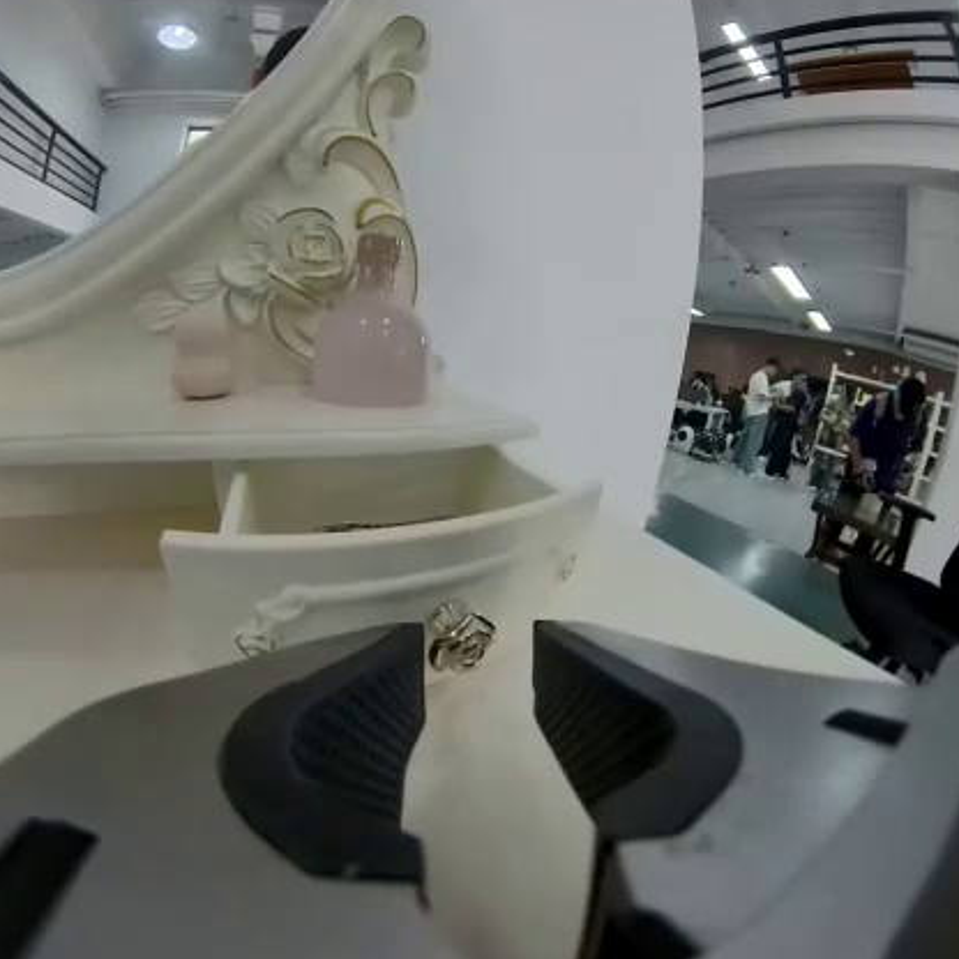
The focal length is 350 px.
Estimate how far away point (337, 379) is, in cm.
19.5
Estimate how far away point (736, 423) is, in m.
4.35
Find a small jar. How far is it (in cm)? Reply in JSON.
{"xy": [204, 356], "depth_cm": 17.1}
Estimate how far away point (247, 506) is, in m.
0.14
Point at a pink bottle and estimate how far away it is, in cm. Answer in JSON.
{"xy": [367, 346], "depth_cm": 19.4}
